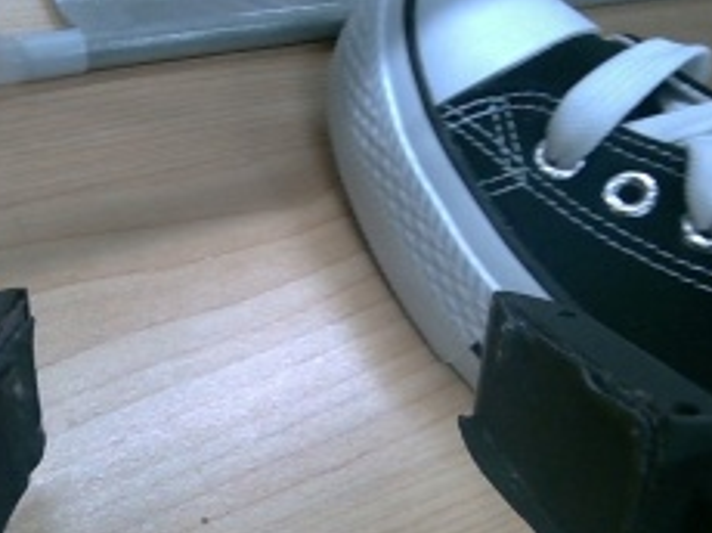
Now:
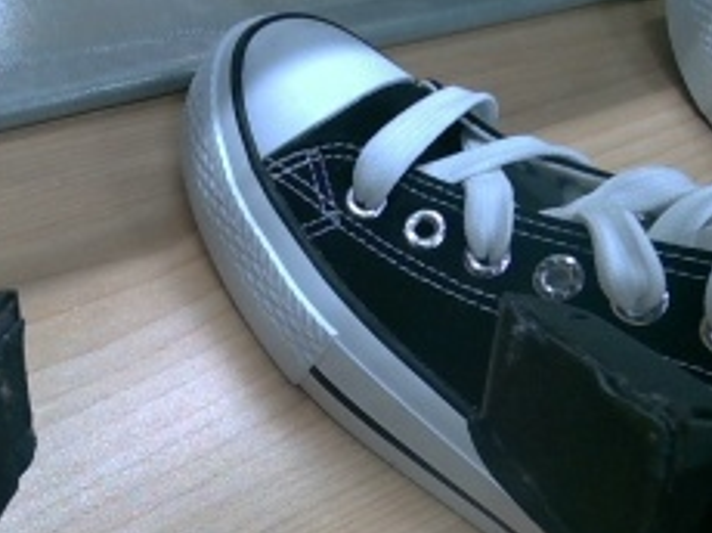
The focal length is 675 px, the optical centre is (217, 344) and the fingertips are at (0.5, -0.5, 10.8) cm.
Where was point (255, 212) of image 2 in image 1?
[425, 163]
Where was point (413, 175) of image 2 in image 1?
[619, 132]
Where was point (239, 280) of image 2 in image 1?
[395, 241]
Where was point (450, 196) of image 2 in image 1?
[666, 158]
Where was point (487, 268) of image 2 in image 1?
[711, 241]
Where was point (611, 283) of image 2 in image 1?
out of view
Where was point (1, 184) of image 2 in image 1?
[129, 121]
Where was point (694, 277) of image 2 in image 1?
out of view
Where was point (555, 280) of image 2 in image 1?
out of view
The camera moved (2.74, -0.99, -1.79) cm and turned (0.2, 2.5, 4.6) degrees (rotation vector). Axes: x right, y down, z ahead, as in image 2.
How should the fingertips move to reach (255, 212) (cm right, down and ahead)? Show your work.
Same point in image 1: (425, 163)
Lens distortion: small
Without the rotation = (425, 163) rotated by (-0.2, -2.5, -4.6) degrees = (378, 153)
Disparity in x = 378 − 255 = 123 px
Pixels from centre = 378 − 217 = 161 px
Depth = (focal length × move right − pixels from centre × move ahead) / disparity = (675 × 2.74 − 161 × (-1.79)) / 123 = (1849.5 − (-288.19)) / 123 = 2137.69 / 123 = 17.4 cm
Right of the camera = (x − centre x) × depth / focal length = (255 − 217) × 17.4 / 675 = 1.0 cm
Down from the camera = (y − centre y) × depth / focal length = (212 − 344) × 17.4 / 675 = -3.4 cm
From the fingertips = (right, down, depth) − fingertips = (1.0, -3.4, 17.4) − (0.5, -0.5, 10.8) = (0.5, -2.9, 6.6) cm
Would the fingertips close on that exact spot? no
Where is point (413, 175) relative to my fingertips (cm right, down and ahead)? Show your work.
Same point in image 1: (619, 132)
Lens distortion: small
Without the rotation = (619, 132) rotated by (-0.2, -2.5, -4.6) degrees = (562, 110)
Disparity in x = 562 − 413 = 149 px
Pixels from centre = 562 − 217 = 345 px
Depth = (focal length × move right − pixels from centre × move ahead) / disparity = (675 × 2.74 − 345 × (-1.79)) / 149 = (1849.5 − (-617.55)) / 149 = 2467.05 / 149 = 16.6 cm
Right of the camera = (x − centre x) × depth / focal length = (413 − 217) × 16.6 / 675 = 4.8 cm
Down from the camera = (y − centre y) × depth / focal length = (175 − 344) × 16.6 / 675 = -4.2 cm
From the fingertips = (right, down, depth) − fingertips = (4.8, -4.2, 16.6) − (0.5, -0.5, 10.8) = (4.3, -3.7, 5.8) cm
Would the fingertips close on that exact spot? no
